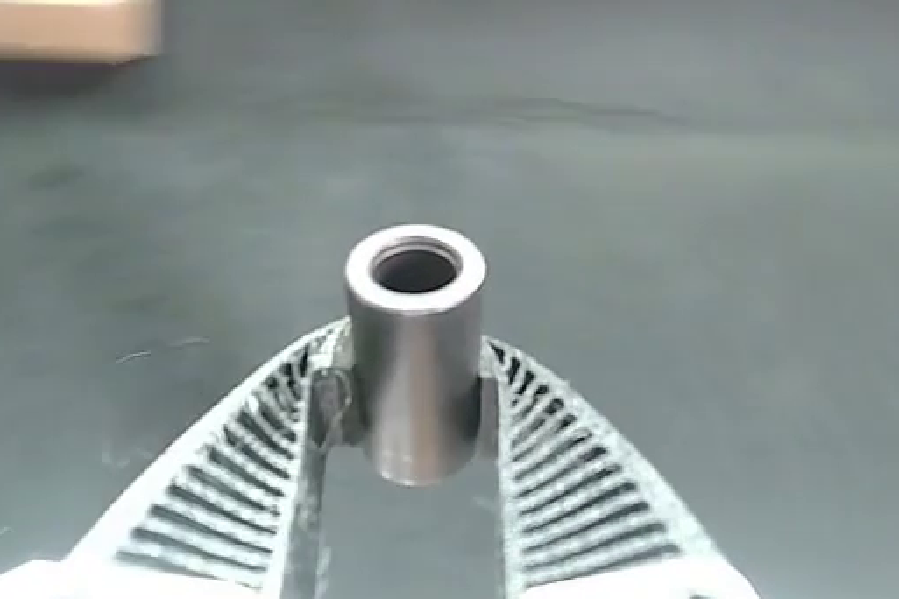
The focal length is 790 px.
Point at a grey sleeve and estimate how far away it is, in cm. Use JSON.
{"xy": [416, 345], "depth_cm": 11.0}
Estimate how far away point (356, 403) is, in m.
0.121
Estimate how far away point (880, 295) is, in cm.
40.3
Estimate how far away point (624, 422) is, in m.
0.336
